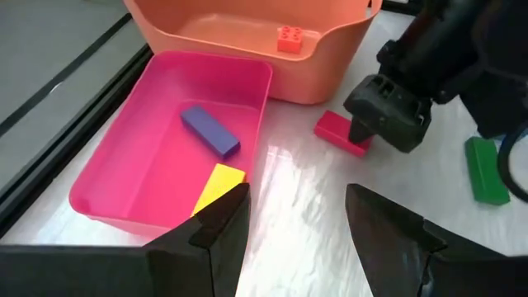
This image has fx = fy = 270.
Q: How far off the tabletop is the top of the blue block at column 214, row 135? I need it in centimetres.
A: Approx. 1.9 centimetres.
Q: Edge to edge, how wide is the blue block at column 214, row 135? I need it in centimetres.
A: Approx. 2.6 centimetres.
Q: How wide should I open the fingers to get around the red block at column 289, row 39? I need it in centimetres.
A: Approx. 3.3 centimetres.
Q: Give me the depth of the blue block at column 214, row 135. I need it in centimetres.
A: Approx. 28.1 centimetres.
